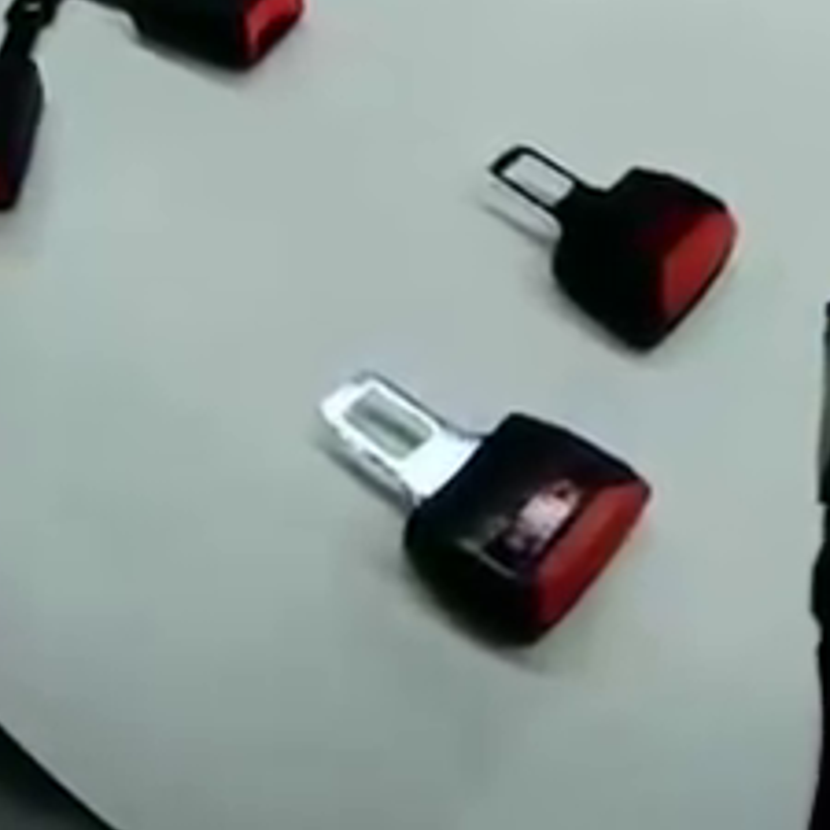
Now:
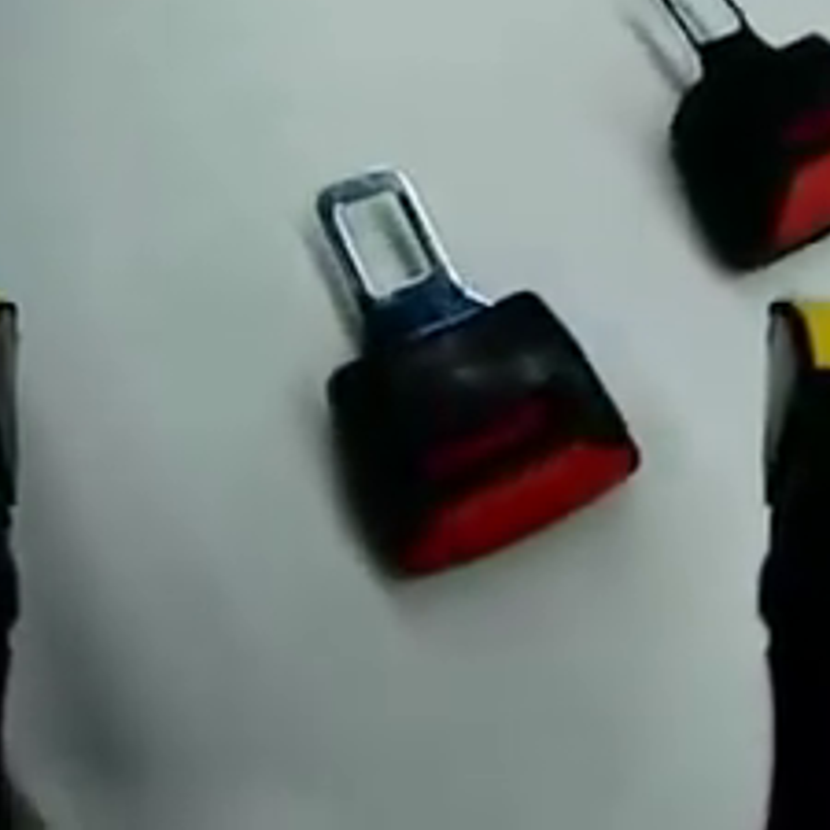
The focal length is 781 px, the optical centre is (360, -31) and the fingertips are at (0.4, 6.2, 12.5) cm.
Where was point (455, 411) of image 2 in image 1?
[511, 513]
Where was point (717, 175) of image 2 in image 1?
[600, 290]
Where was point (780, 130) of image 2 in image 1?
[636, 242]
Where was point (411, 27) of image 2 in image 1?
[320, 263]
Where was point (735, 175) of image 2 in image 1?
[614, 285]
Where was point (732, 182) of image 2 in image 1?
[614, 291]
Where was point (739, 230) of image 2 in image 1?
[636, 320]
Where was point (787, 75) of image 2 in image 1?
[624, 204]
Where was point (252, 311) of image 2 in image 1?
[293, 511]
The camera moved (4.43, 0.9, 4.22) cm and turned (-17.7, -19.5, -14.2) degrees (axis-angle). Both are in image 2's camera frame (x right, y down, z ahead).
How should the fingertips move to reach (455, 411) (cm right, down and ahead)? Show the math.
Same point in image 1: (511, 513)
Lens distortion: too large to triangulate
Depth ≈ 11.9 cm
Right of the camera ≈ 1.6 cm
Down from the camera ≈ 7.7 cm
From the fingertips = (right, down, depth) - fingertips = (1.6, 7.7, 11.9) - (0.4, 6.2, 12.5) = (1.2, 1.5, -0.6) cm
Between the fingers? maybe
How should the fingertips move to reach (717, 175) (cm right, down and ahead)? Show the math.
Same point in image 1: (600, 290)
Lens distortion: too large to triangulate
Depth ≈ 15.8 cm
Right of the camera ≈ 8.0 cm
Down from the camera ≈ 4.6 cm
From the fingertips = (right, down, depth) - fingertips = (8.0, 4.6, 15.8) - (0.4, 6.2, 12.5) = (7.6, -1.6, 3.3) cm
Between the fingers? no
